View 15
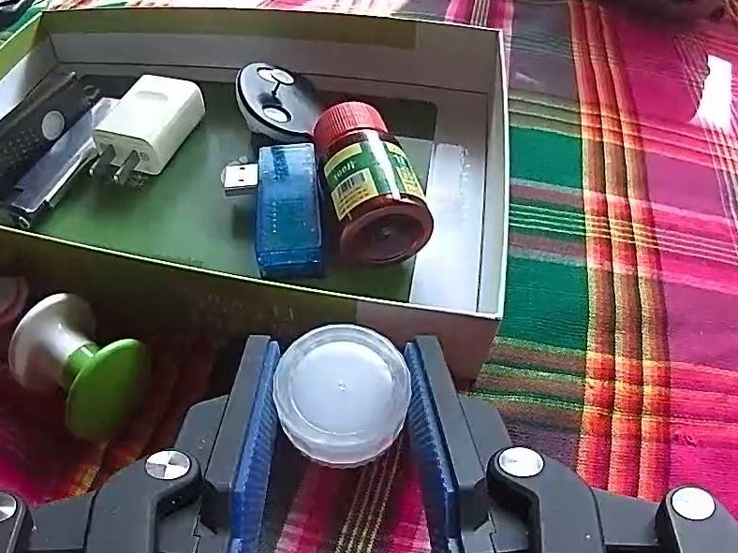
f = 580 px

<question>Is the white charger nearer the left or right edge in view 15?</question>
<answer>left</answer>
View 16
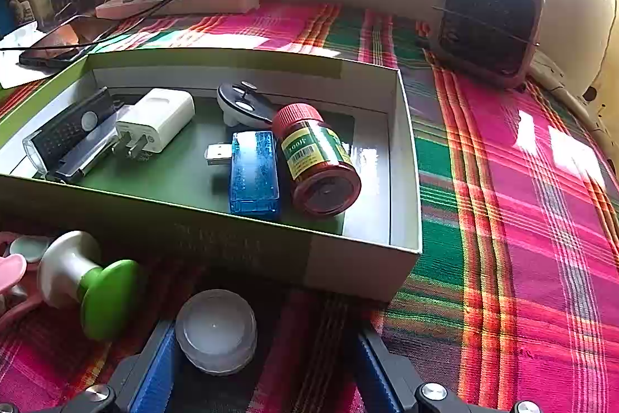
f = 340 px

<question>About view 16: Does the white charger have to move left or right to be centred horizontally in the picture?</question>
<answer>right</answer>
